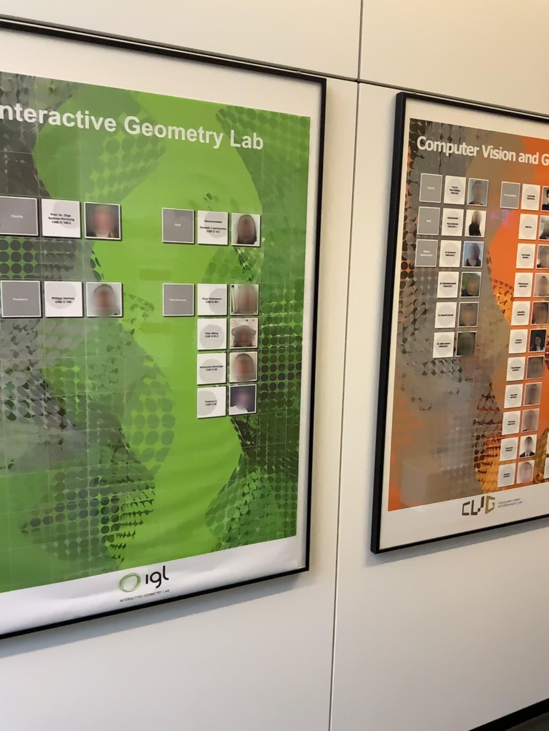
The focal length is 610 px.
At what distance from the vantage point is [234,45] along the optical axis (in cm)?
141

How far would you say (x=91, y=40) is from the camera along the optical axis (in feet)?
4.17

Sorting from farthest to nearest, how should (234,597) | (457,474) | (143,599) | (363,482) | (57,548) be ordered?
1. (457,474)
2. (363,482)
3. (234,597)
4. (143,599)
5. (57,548)

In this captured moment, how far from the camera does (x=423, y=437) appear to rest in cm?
182

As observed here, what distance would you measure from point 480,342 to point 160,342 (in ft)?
3.29

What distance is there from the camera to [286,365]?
157cm

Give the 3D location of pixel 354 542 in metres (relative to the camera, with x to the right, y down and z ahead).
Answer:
(0.24, 0.54, 1.79)

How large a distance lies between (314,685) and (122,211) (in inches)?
56.9

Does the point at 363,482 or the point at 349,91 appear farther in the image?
the point at 363,482

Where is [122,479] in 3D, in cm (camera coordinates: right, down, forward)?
(-35, 29, 143)

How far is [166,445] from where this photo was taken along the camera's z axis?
1468mm

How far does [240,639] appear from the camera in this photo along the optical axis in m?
1.67

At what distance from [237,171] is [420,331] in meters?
0.70

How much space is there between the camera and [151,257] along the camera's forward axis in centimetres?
139

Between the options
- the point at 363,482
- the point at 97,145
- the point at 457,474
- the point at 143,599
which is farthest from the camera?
the point at 457,474

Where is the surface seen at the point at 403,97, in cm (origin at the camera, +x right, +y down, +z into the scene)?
(35, -70, 163)

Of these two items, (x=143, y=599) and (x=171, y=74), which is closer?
(x=171, y=74)

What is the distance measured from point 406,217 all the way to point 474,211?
25 cm

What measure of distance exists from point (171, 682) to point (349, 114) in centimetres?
155

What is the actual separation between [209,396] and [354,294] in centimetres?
49

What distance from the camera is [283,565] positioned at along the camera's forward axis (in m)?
1.67

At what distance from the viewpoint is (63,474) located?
1.37 metres

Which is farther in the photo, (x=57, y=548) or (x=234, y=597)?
(x=234, y=597)
